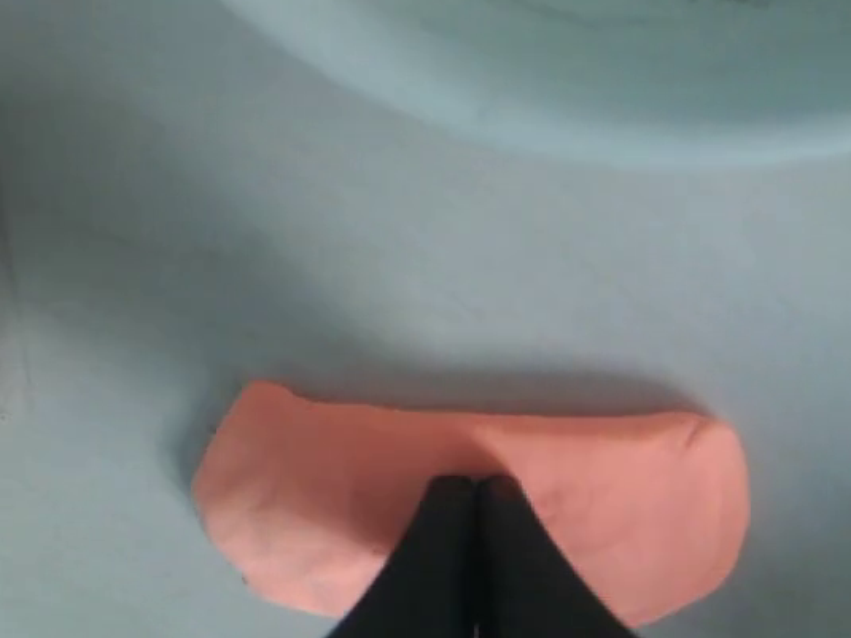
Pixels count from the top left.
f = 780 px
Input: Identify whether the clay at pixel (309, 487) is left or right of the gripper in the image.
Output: left
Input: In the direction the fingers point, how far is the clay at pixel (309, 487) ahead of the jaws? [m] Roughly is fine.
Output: ~0.01m
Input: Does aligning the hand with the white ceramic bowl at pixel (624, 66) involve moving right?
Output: yes
